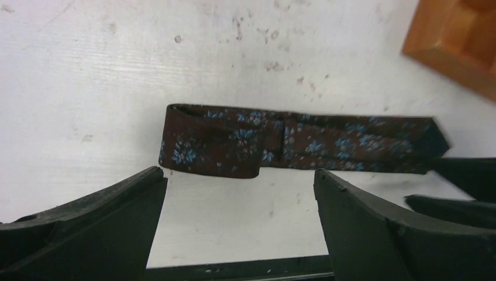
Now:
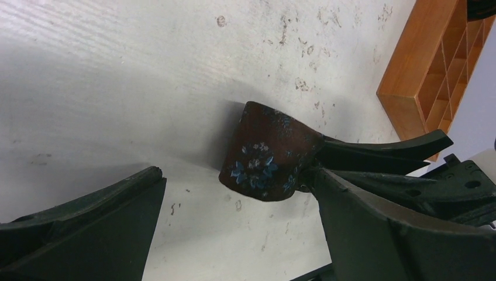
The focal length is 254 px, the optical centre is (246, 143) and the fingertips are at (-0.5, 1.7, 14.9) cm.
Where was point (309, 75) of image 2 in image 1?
[280, 56]
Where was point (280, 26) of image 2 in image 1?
[233, 26]
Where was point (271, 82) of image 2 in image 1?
[237, 70]
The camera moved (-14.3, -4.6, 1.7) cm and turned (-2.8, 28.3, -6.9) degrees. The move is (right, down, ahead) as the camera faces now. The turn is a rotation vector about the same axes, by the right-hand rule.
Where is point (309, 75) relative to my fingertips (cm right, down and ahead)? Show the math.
Same point in image 1: (280, 56)
Lens distortion: small
With the camera's turn undone = (280, 56) rotated by (2.8, -28.3, 6.9) degrees = (162, 34)
Shift in x = 162 - 309 = -147 px
Pixels from centre = 162 - 246 = -84 px
Depth = (focal length * move right - pixels from centre * move ahead) / shift = (254 * (-14.3) - (-84) * 1.7) / (-147) = (-3632.2 - (-142.8)) / (-147) = -3489.4 / (-147) = 23.7 cm
Right of the camera = (x - centre x) * depth / focal length = (309 - 246) * 23.7 / 254 = 5.9 cm
Down from the camera = (y - centre y) * depth / focal length = (75 - 143) * 23.7 / 254 = -6.3 cm
Offset = (right, down, depth) - fingertips = (5.9, -6.3, 23.7) - (-0.5, 1.7, 14.9) = (6.4, -8.0, 8.8) cm
Would the fingertips close on that exact spot? no
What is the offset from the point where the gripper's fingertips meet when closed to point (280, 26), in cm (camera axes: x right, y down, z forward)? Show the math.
Same point in image 1: (233, 26)
Lens distortion: small
With the camera's turn undone = (233, 26) rotated by (2.8, -28.3, 6.9) degrees = (109, -18)
Shift in x = 109 - 280 = -171 px
Pixels from centre = 109 - 246 = -137 px
Depth = (focal length * move right - pixels from centre * move ahead) / shift = (254 * (-14.3) - (-137) * 1.7) / (-171) = (-3632.2 - (-232.9)) / (-171) = -3399.3 / (-171) = 19.9 cm
Right of the camera = (x - centre x) * depth / focal length = (280 - 246) * 19.9 / 254 = 2.7 cm
Down from the camera = (y - centre y) * depth / focal length = (26 - 143) * 19.9 / 254 = -9.2 cm
Offset = (right, down, depth) - fingertips = (2.7, -9.2, 19.9) - (-0.5, 1.7, 14.9) = (3.2, -10.9, 5.0) cm
Would the fingertips close on that exact spot? no
